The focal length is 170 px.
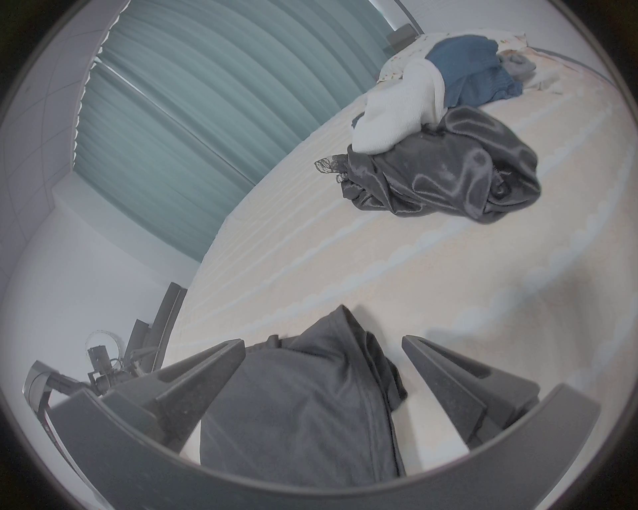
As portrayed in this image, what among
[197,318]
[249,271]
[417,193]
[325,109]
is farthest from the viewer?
[325,109]

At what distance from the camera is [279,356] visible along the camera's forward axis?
0.16m

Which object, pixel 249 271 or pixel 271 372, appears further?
pixel 249 271

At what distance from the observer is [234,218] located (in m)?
1.00

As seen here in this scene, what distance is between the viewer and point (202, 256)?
2207 mm

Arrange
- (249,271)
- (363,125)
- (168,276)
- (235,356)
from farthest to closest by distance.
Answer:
(168,276)
(249,271)
(363,125)
(235,356)

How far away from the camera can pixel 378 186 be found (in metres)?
0.18

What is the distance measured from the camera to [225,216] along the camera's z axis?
5.756ft

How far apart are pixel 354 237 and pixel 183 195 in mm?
2044

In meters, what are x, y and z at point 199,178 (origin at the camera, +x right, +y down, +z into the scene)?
(-1.153, -0.744, 1.385)

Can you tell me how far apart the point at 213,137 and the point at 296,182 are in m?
1.29

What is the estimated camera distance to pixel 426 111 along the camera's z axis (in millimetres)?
145

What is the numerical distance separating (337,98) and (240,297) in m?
1.45

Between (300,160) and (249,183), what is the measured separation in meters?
1.05

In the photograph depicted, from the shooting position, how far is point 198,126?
3.386 feet

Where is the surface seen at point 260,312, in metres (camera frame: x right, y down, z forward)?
(-0.094, 0.091, 0.261)

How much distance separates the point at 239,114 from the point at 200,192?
0.88 meters

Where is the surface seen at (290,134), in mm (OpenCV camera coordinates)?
(-220, -967, 1194)

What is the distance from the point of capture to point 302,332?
16.7 centimetres

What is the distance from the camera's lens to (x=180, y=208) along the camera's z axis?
159.1cm

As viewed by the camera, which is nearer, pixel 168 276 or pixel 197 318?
pixel 197 318

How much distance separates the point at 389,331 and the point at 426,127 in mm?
229

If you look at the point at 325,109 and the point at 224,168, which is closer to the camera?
the point at 325,109
